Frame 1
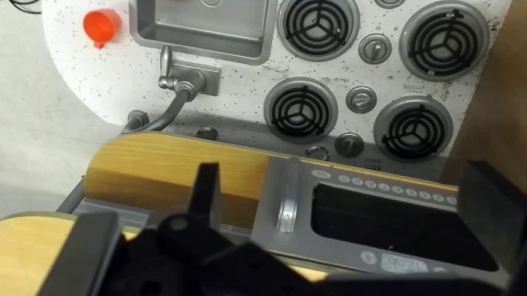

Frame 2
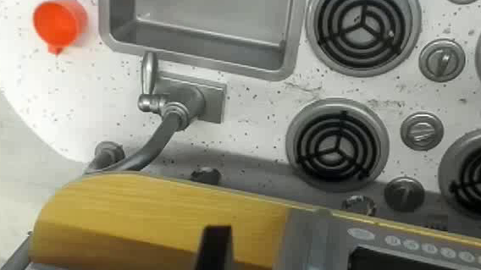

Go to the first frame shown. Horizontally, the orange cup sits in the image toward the left.
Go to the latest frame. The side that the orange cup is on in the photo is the left.
